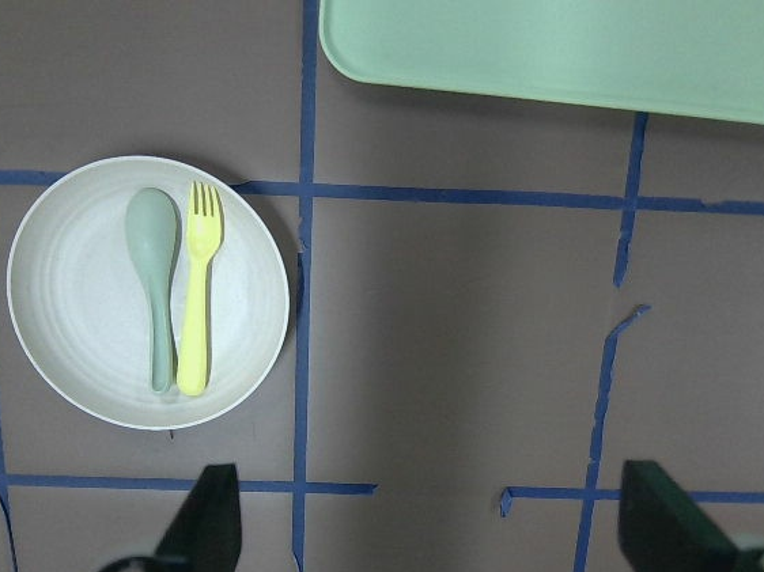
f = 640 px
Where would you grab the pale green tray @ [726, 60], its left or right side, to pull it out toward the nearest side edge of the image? right
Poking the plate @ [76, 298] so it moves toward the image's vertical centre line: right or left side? left
